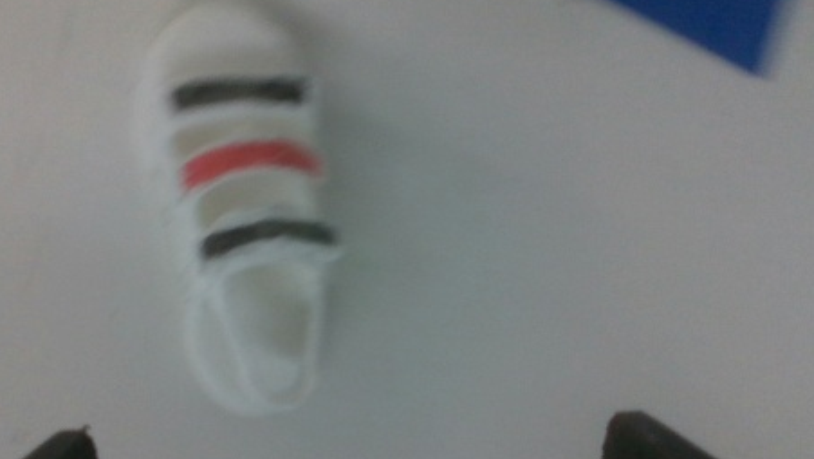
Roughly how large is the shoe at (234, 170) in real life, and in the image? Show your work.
Actual size ~ 13.0 cm
Edge pixels: (206, 3), (275, 411)
Size in the image = sqrt((275 - 206)**2 + (411 - 3)**2) = 414 px
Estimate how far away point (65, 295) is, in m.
0.261
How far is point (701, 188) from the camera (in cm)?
31.6
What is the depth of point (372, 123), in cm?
27.9
